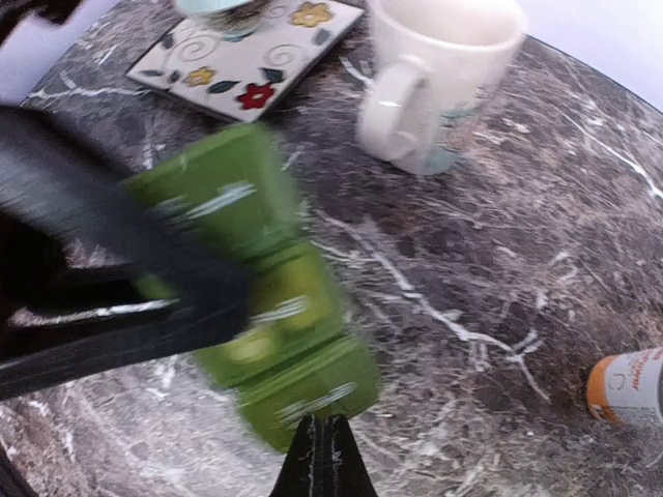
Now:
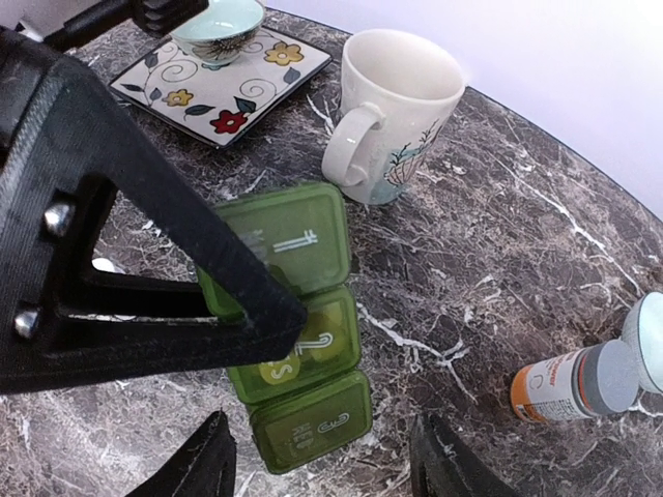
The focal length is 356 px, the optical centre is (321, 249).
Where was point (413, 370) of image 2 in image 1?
[480, 368]
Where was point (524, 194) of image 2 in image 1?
[596, 152]
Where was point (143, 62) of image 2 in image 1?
[159, 45]
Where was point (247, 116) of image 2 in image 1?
[275, 87]
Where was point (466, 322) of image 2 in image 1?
[539, 309]
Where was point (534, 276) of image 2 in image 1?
[612, 250]
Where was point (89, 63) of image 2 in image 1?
[105, 56]
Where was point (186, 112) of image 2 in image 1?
[209, 91]
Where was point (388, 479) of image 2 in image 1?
[449, 491]
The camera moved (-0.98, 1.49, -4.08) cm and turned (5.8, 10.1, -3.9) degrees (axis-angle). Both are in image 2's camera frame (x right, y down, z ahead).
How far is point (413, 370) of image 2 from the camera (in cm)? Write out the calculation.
Match in image 1: (480, 368)
Lens distortion: too large to triangulate
Estimated depth ≈ 26.9 cm
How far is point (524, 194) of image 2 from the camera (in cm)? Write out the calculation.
Match in image 1: (596, 152)
Lens distortion: too large to triangulate
Estimated depth ≈ 36.6 cm
